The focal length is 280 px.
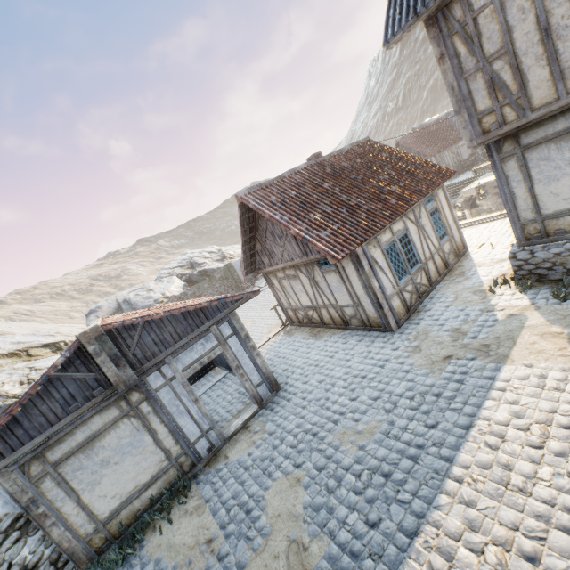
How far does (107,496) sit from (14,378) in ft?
45.1

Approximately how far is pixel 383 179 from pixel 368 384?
299 inches

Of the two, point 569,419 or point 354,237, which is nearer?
point 569,419

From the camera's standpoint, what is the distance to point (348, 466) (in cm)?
545

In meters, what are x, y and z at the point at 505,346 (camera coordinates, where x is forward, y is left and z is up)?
(6.23, -4.82, -1.33)

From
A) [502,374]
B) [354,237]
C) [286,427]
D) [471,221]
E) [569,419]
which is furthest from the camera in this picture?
[471,221]

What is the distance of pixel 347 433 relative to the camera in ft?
20.3

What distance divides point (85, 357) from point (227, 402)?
5.02m

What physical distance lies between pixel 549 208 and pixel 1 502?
13.3 m

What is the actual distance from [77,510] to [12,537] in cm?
101

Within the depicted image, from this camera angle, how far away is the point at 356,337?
9.64m

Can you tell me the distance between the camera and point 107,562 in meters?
6.02

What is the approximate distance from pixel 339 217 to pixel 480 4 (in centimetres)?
521

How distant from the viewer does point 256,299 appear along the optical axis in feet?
74.4

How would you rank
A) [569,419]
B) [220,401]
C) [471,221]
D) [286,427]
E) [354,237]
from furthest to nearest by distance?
1. [471,221]
2. [220,401]
3. [354,237]
4. [286,427]
5. [569,419]

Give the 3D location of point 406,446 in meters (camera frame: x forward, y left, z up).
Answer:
(5.23, -2.23, -2.97)

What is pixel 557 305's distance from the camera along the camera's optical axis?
6531 millimetres

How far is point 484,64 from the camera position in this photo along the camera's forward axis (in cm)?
594

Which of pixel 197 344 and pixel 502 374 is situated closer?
pixel 502 374

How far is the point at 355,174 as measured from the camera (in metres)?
10.9

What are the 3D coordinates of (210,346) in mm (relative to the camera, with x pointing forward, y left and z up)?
(7945, 2073, -1701)

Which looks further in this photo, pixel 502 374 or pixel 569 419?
pixel 502 374

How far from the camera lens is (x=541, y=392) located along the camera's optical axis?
4.93m
